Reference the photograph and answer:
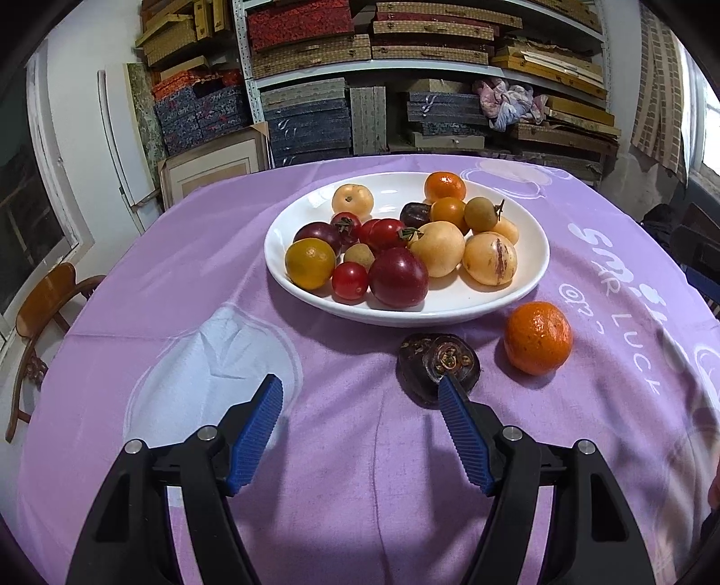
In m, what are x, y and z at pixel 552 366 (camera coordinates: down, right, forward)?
(0.036, 0.114, 0.133)

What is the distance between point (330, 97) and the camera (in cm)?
99.8

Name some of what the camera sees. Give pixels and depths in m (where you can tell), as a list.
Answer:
- white oval plate (517,296): 0.152 m
- orange tangerine (537,338): 0.133 m
- dark mangosteen (427,360): 0.147 m
- wooden chair (41,315)

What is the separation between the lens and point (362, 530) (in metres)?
0.102

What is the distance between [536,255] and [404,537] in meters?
0.222

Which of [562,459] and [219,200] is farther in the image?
[219,200]

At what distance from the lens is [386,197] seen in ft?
1.059

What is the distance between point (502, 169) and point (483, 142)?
0.875m

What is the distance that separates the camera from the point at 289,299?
22.6 cm

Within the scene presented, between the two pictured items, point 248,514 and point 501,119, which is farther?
point 501,119

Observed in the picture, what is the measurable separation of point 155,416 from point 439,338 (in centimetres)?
19.9

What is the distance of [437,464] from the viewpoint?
0.404ft

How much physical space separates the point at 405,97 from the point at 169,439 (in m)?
1.438

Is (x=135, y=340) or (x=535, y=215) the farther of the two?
(x=535, y=215)

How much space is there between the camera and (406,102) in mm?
1034

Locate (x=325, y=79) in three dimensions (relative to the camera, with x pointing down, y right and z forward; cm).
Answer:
(-105.0, -16.7, 94.9)

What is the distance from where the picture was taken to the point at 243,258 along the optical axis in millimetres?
283

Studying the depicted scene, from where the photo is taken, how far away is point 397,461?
0.127 metres
